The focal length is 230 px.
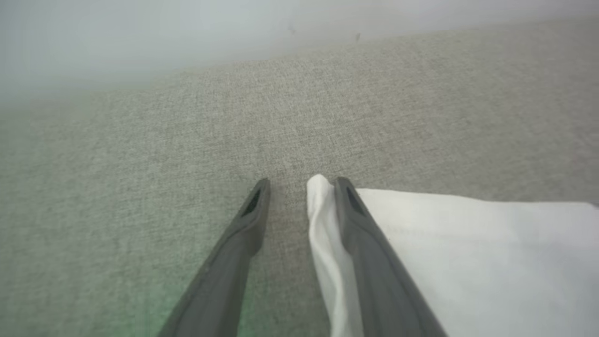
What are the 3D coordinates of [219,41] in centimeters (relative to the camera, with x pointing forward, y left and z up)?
(26.5, 9.7, 16.4)

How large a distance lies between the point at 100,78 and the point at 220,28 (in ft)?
0.518

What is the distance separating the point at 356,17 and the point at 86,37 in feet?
1.004

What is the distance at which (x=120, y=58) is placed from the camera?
0.820 feet

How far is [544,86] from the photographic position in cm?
11.7

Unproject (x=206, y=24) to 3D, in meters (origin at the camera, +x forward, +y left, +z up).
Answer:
(0.245, 0.105, 0.172)

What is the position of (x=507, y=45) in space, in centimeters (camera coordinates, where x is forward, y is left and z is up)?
(13.5, -13.0, 8.4)

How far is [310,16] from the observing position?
266 mm

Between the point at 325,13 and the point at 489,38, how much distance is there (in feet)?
0.628

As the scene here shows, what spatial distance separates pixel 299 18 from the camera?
0.266 meters

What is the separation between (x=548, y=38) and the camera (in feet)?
0.453

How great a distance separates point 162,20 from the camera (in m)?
0.229

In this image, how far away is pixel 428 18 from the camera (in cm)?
30.5

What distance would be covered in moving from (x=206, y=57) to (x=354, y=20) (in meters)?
0.193

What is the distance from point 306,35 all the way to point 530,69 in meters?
0.238

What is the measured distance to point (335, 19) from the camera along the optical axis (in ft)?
0.910

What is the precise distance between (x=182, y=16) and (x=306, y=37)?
145 millimetres

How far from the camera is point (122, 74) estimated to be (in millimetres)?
263
